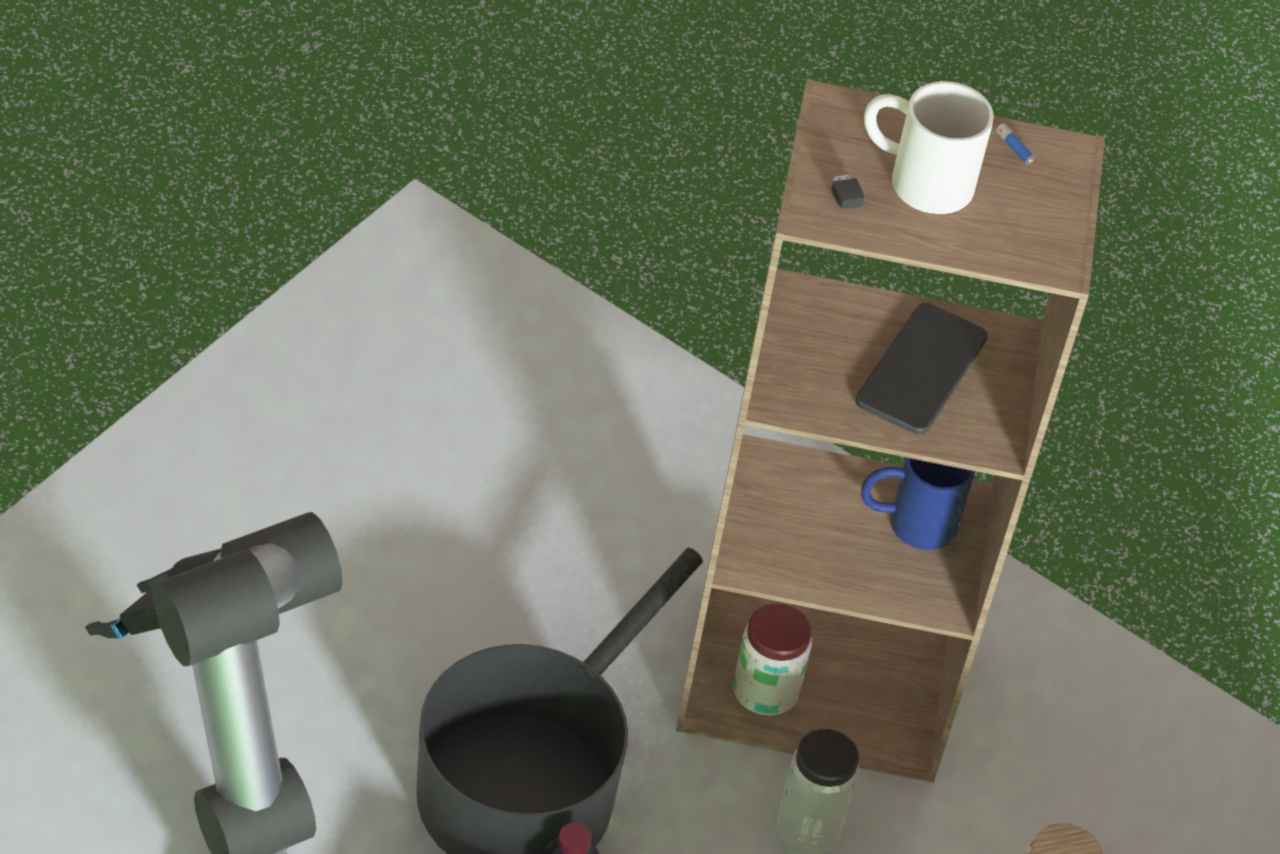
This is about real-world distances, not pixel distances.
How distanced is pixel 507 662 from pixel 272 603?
16.19 inches

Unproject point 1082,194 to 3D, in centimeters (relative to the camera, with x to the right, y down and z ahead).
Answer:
(37.8, -19.9, 269.7)

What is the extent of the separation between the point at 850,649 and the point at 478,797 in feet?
1.414

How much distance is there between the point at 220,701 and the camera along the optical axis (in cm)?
277.0

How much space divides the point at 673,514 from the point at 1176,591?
1116 mm

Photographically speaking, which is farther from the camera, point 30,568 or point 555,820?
point 30,568

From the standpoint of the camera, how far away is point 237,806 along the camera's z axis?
2.826 metres

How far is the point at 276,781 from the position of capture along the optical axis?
2834 millimetres

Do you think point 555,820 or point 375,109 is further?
point 375,109

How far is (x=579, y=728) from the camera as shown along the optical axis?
3140 mm

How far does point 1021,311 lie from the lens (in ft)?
14.876

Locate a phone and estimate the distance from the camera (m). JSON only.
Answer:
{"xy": [921, 368], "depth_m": 2.861}

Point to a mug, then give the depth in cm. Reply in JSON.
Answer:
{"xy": [936, 144], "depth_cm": 260.5}

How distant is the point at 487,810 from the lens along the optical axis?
9.690ft

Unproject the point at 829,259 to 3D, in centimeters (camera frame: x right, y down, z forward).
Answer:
(27.4, -24.2, 456.0)

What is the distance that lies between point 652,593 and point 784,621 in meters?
0.136

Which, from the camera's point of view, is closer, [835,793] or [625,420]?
[835,793]

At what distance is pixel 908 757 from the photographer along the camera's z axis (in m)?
3.176

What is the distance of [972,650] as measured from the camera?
2997mm
